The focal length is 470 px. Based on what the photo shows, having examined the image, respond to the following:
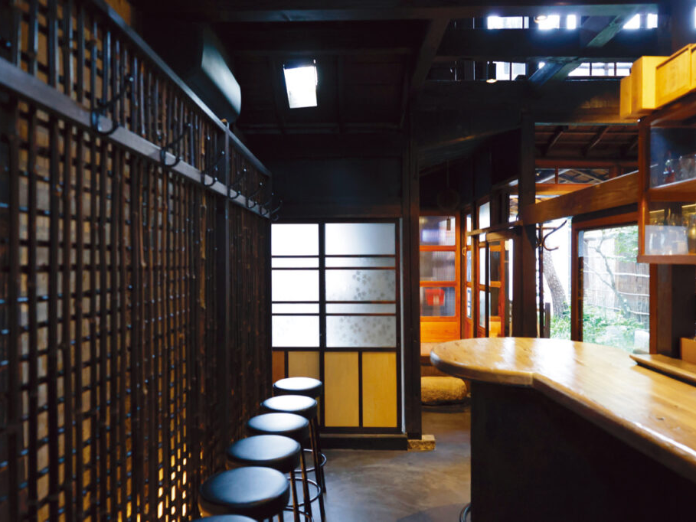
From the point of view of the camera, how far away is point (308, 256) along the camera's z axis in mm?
5454

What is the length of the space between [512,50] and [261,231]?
2.97 meters

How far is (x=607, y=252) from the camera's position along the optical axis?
14.1 feet

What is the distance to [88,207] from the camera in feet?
6.64

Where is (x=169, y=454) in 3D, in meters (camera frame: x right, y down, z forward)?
(-0.86, 0.93, 2.25)

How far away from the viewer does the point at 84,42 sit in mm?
1584

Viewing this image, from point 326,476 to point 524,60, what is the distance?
433 centimetres

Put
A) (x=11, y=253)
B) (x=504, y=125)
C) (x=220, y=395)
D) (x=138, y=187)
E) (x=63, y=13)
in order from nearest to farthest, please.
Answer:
(x=11, y=253), (x=63, y=13), (x=138, y=187), (x=220, y=395), (x=504, y=125)

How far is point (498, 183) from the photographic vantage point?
602cm

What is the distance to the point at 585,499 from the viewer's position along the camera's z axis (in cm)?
256

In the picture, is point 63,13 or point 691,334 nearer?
point 63,13

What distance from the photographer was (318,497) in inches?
138

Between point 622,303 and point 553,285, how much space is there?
207cm

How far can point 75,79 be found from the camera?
1.97 metres

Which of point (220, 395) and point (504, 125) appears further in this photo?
point (504, 125)

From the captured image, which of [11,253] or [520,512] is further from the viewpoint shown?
[520,512]

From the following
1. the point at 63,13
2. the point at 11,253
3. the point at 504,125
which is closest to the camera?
the point at 11,253

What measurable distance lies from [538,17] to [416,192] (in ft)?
6.97

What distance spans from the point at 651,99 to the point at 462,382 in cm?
501

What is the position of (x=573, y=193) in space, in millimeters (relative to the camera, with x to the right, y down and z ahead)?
(2094, -629, 4352)

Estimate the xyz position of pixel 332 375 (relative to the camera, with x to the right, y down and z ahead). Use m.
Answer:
(-0.18, 1.31, 5.36)

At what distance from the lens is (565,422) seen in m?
2.62

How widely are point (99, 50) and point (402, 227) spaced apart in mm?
3904
